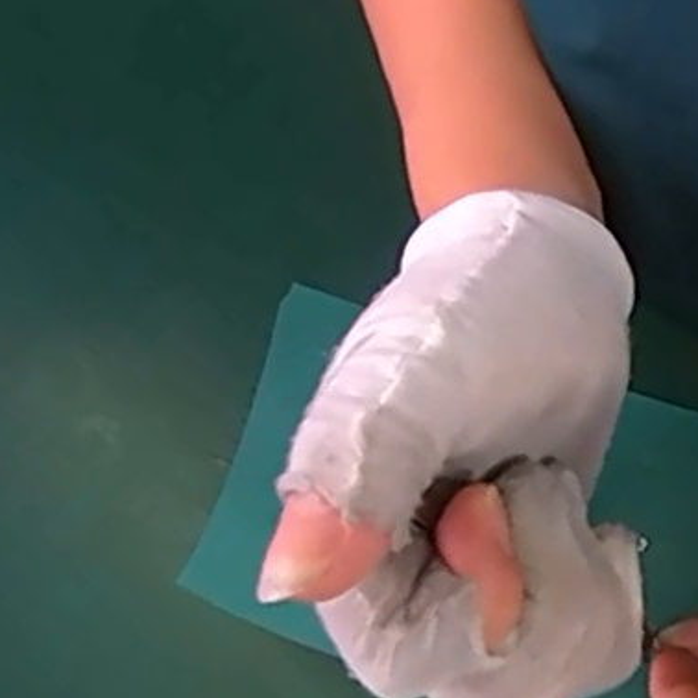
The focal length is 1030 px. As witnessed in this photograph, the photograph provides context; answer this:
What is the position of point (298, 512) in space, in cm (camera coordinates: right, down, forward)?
(-0.9, 2.8, 18.3)

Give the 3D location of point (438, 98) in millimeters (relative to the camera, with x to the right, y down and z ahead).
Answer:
(24, -68, 275)

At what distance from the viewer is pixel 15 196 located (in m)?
0.372

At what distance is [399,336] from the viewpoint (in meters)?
0.202

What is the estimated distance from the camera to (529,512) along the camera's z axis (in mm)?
222

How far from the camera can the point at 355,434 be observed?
18.4 cm

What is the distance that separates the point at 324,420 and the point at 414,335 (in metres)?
0.025

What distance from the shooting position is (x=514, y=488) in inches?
8.82

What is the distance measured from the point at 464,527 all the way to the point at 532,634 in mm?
27

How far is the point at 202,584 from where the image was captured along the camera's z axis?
12.37 inches

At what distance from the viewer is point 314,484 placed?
0.601 feet

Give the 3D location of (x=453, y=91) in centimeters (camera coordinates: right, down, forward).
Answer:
(2.8, -7.0, 27.3)

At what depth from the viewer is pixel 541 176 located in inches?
10.82

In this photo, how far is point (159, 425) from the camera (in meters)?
0.325
